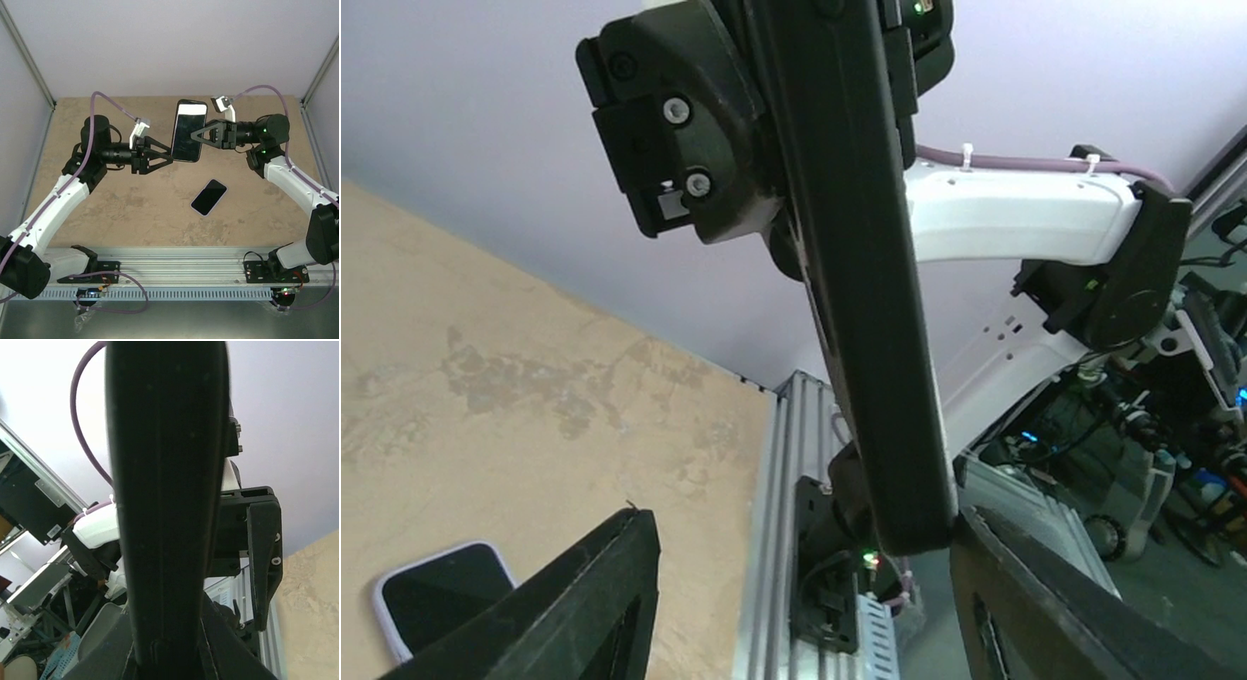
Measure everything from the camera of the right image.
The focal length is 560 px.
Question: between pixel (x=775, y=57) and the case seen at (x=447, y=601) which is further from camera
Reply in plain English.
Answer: Of pixel (x=775, y=57) and the case seen at (x=447, y=601), the camera is farther from the case seen at (x=447, y=601).

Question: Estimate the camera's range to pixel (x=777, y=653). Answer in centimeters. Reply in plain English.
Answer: Looking through the camera, pixel (x=777, y=653) is about 47.1 cm away.

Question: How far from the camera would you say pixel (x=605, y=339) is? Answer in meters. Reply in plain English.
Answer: The distance from the camera to pixel (x=605, y=339) is 0.670 m.

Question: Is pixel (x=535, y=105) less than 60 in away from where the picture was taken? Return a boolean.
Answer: true

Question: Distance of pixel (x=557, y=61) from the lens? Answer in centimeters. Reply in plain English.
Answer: In this image, the depth of pixel (x=557, y=61) is roughly 63.5 cm.

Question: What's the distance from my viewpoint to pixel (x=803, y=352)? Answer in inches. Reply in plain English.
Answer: Along the camera's viewing axis, pixel (x=803, y=352) is 32.9 in out.

